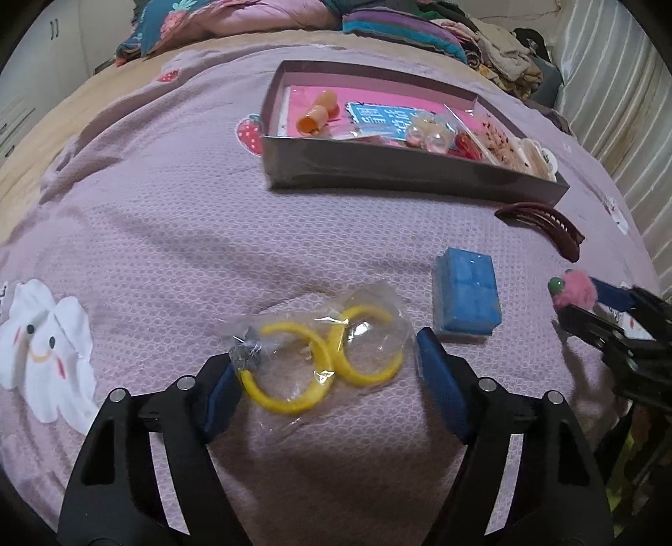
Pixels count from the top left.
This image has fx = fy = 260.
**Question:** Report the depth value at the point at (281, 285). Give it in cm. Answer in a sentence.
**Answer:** The point at (281, 285) sits about 12.4 cm away.

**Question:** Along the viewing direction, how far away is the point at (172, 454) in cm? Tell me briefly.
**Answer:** Roughly 4.2 cm from the viewpoint.

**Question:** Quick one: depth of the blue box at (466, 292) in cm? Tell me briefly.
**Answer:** Roughly 11.3 cm from the viewpoint.

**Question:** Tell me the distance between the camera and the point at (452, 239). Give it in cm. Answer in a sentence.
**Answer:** That's 15.6 cm.

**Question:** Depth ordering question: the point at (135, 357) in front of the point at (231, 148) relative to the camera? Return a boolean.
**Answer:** True

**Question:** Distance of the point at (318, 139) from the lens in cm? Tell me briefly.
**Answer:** Roughly 13.8 cm.

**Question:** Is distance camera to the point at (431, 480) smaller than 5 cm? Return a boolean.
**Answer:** False

